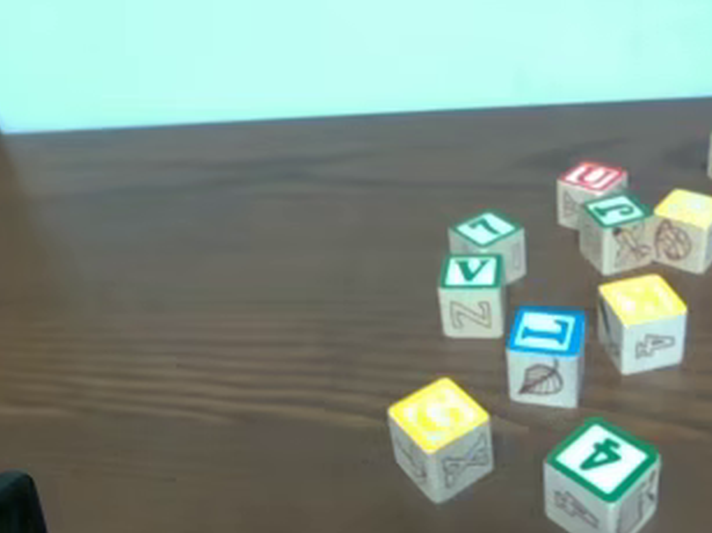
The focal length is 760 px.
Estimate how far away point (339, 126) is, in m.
0.62
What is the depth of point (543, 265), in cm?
41.8
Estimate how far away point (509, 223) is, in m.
0.40
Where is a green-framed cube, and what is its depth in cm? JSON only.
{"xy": [601, 478], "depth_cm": 25.7}
